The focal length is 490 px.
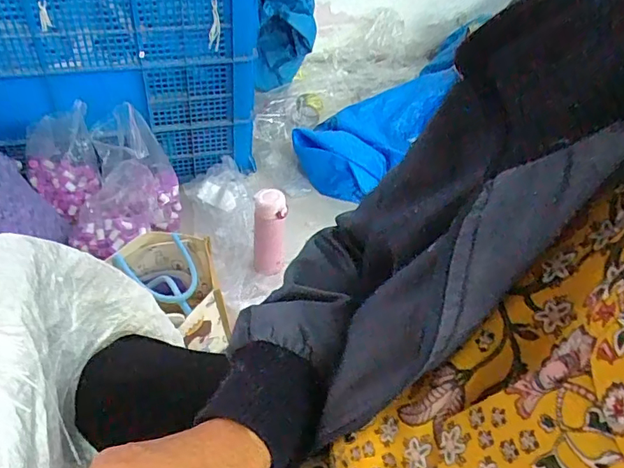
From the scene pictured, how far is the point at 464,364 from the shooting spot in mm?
208

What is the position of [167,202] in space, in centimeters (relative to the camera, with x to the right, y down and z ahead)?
(-33.7, -7.3, 110.6)

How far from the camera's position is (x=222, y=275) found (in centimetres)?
108.5

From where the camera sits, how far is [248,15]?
106.5 centimetres

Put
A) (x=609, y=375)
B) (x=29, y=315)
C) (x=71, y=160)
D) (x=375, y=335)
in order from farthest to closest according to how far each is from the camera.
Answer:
(x=71, y=160)
(x=29, y=315)
(x=375, y=335)
(x=609, y=375)

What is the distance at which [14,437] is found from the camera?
326 millimetres

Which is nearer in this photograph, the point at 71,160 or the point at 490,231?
the point at 490,231

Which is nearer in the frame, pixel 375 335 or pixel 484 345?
pixel 484 345

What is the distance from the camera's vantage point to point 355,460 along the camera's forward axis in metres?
0.248

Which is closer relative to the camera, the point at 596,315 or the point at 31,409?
the point at 596,315

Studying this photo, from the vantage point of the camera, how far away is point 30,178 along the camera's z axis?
3.365 ft

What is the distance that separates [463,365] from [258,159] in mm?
1206

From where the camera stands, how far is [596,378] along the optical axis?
157 mm

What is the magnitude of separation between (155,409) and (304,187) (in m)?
0.856

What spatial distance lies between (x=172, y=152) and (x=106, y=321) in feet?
2.374

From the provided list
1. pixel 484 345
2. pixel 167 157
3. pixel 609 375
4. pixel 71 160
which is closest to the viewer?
pixel 609 375

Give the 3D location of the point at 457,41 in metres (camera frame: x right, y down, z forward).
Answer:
(0.464, -0.622, 1.617)

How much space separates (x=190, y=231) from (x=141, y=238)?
27.0 centimetres

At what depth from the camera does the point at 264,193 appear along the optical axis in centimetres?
97.8

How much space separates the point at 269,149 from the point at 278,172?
0.095m

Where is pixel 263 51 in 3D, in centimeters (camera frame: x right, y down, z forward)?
(-13.8, -51.2, 135.8)

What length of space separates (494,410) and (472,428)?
0.014m

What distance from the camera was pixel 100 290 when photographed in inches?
20.26
